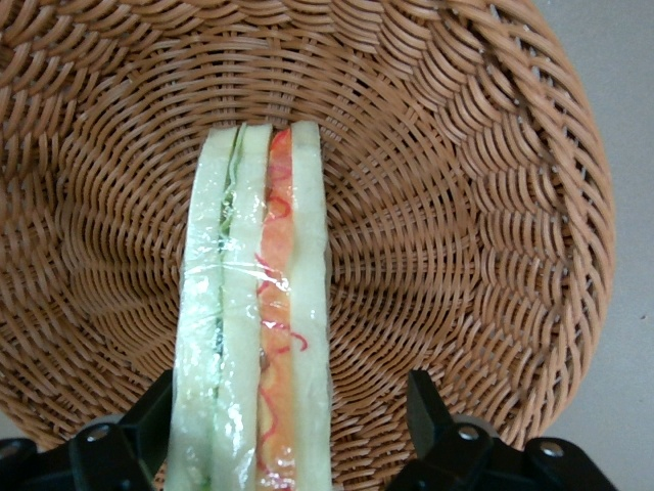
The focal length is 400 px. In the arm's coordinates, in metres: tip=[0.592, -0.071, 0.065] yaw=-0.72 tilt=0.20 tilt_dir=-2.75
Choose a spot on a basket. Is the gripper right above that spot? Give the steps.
Basket: pixel (468, 183)
Going straight down, the gripper lands at: (300, 377)
Gap right in the image ≈ 0.073 m
Gap up in the image ≈ 0.071 m
Image right, in the arm's axes = (cos(yaw), sin(yaw)) = (cos(-0.72), sin(-0.72)) = (0.752, -0.659)
Image up, in the arm's axes = (-sin(yaw), cos(yaw)) = (0.659, 0.752)
Move = gap right × image right + gap up × image up = 0.073 × (0.752, -0.659) + 0.071 × (0.659, 0.752) = (0.102, 0.005) m
Goal = tip + move = (0.592, -0.071) + (0.102, 0.005) = (0.694, -0.066) m
Distance to move = √(0.102² + 0.005²) = 0.102 m
Lined up (within 0.02 m)? 0.102 ≥ 0.02, so no
